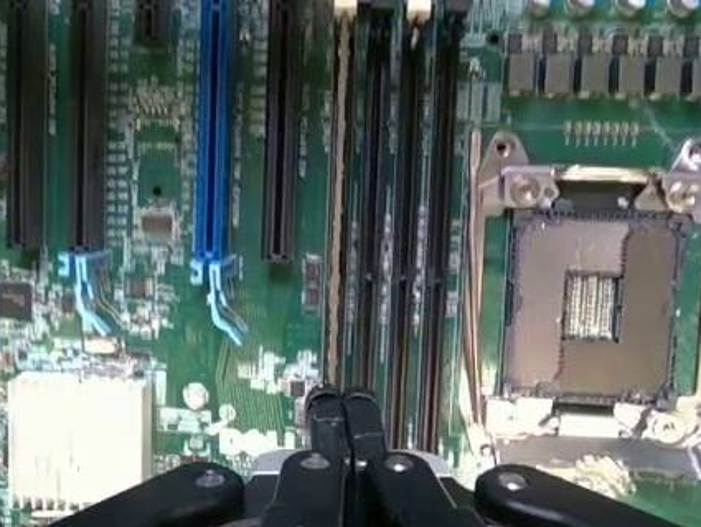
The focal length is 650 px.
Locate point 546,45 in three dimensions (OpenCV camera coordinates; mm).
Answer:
(58, -65, 195)

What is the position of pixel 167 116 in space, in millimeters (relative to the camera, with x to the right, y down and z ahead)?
(-57, -46, 197)

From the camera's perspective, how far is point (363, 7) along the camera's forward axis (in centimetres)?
19.0

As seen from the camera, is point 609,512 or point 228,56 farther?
point 228,56

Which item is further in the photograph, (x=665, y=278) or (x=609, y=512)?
(x=665, y=278)

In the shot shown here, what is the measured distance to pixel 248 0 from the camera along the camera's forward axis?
0.192 metres

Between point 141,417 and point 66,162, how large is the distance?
84 millimetres

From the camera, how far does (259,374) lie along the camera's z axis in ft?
0.683

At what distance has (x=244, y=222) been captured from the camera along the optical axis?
201mm

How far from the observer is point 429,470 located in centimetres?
11.2

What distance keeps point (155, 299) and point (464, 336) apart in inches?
3.83

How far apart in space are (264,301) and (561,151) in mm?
101

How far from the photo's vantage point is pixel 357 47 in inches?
7.58

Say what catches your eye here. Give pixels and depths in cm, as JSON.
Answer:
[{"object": "empty socket", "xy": [601, 304], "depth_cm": 20.5}, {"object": "thin pale strip", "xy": [337, 146], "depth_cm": 19.6}]

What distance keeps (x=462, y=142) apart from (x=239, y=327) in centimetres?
9.0

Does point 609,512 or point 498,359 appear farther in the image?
point 498,359

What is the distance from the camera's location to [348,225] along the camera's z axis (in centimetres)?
20.0

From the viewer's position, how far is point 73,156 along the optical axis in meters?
0.193
